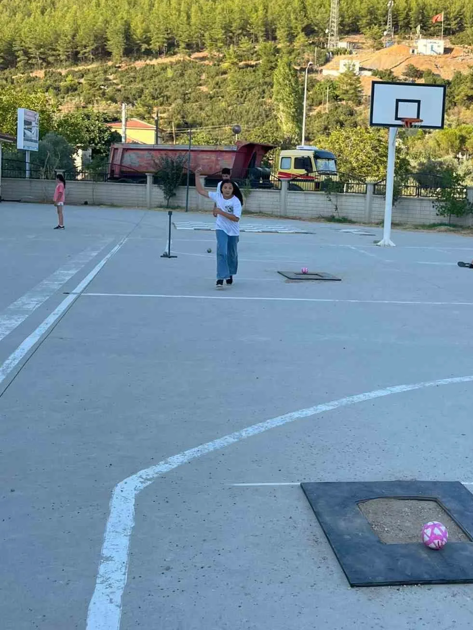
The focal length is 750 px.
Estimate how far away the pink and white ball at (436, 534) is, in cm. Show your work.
Opposite edges: (434, 521), (434, 550)
True size ≈ 12.9 cm
Size in the image = 550 − 521 = 29 px
Depth = focal length × true size ÷ size in the image = 750 × 12.9 ÷ 29 = 333.6 cm
